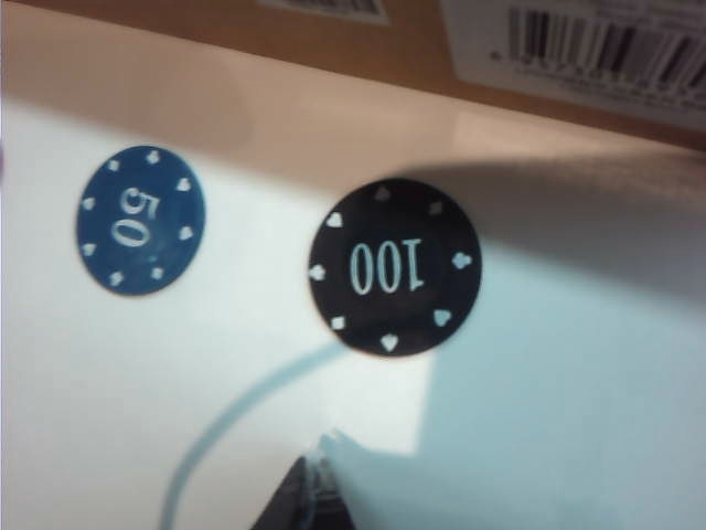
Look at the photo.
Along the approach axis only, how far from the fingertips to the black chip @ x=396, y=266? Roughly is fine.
That'd be 3 centimeters.

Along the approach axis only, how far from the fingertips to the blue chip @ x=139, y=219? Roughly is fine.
That'd be 5 centimeters.

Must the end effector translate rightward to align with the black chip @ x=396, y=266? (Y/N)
Y

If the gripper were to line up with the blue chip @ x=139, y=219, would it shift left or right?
The blue chip @ x=139, y=219? left.

